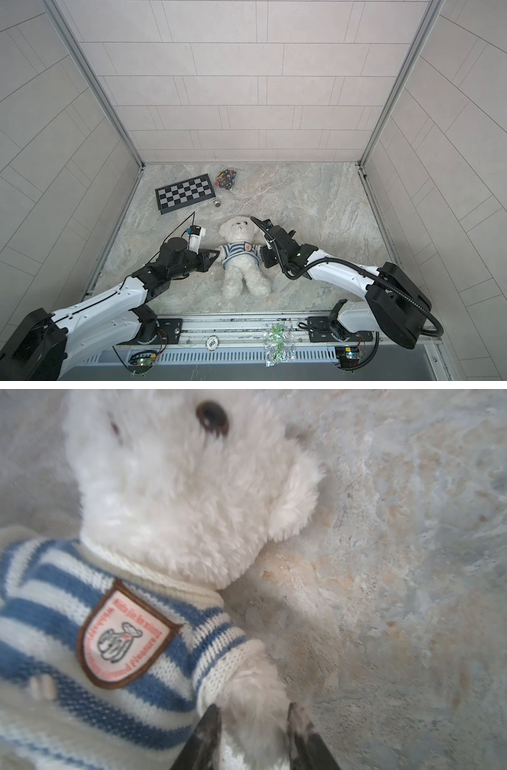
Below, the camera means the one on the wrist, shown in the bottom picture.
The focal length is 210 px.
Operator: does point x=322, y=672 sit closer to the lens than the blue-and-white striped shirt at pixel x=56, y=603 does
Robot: no
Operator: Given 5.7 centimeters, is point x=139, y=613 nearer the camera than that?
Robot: no
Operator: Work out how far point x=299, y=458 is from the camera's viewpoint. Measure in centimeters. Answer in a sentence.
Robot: The range from the camera to point x=299, y=458 is 13.5 centimeters.
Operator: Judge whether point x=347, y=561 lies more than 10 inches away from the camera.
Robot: no
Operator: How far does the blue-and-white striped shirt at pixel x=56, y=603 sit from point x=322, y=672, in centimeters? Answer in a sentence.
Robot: The segment joining point x=322, y=672 and the blue-and-white striped shirt at pixel x=56, y=603 has a length of 15.5 centimeters.
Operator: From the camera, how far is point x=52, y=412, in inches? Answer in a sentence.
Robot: From where the picture was taken, point x=52, y=412 is about 10.6 inches away.
